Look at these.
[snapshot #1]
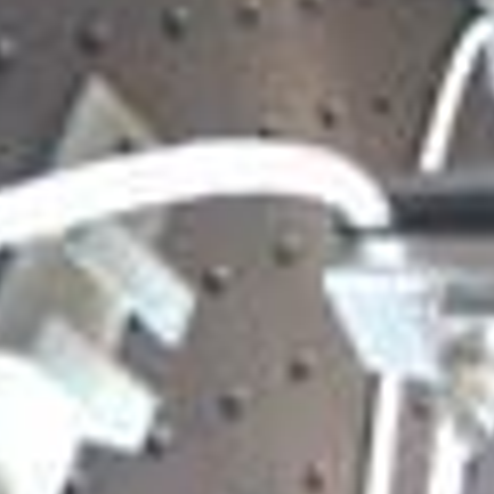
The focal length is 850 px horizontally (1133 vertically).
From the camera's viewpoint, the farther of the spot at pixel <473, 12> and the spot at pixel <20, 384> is the spot at pixel <473, 12>.
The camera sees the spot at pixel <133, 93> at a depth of 20 centimetres.
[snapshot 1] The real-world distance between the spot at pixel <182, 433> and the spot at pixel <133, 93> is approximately 6 centimetres.
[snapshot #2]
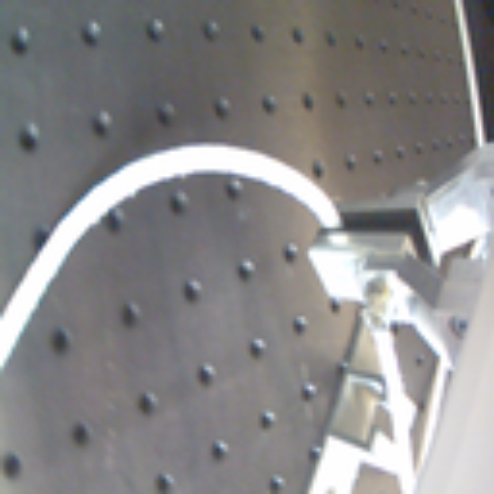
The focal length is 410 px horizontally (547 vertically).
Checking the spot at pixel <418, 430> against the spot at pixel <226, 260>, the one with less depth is the spot at pixel <226, 260>.
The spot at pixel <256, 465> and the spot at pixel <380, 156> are 14 centimetres apart.
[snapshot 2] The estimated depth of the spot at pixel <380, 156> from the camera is 22 centimetres.
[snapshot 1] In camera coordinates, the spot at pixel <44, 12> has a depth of 19 centimetres.
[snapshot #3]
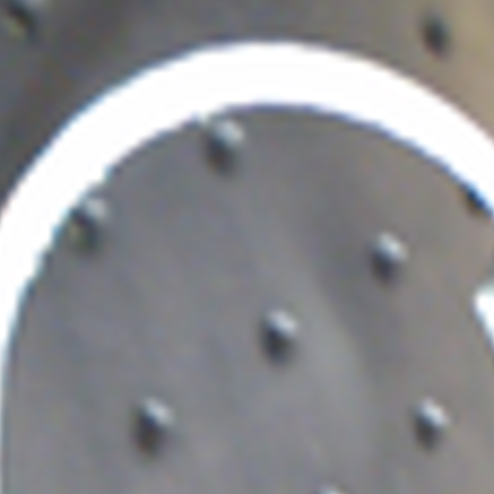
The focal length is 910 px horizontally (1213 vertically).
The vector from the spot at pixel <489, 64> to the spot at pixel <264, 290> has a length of 6 centimetres.
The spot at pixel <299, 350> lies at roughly 15 centimetres from the camera.
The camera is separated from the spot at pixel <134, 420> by 14 centimetres.
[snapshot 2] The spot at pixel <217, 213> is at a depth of 16 centimetres.
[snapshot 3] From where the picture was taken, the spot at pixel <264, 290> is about 15 centimetres away.
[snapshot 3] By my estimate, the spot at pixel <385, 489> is 16 centimetres from the camera.
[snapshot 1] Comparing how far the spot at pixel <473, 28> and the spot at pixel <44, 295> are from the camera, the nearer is the spot at pixel <44, 295>.
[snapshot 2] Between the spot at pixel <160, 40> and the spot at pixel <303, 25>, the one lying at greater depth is the spot at pixel <303, 25>.
